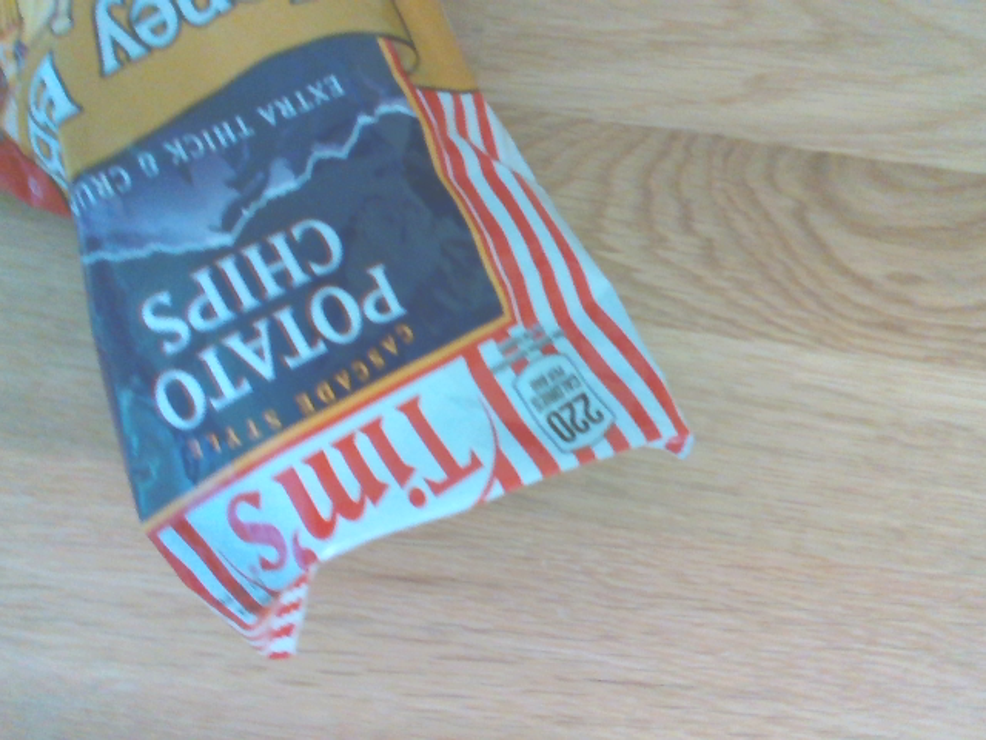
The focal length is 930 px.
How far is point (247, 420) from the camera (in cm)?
17.5
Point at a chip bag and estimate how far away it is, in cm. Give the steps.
Position in the image: (358, 330)
Endpoints: (98, 350), (512, 141)
Span in pixels = sqrt((512 - 98)**2 + (350 - 141)**2) = 464 px
Real span ~ 9.6 cm
Distance = focal length * real span / span in pixels = 930 * 9.6 / 464 = 19.2 cm
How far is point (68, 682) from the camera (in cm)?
22.6
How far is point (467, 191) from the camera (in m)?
0.189
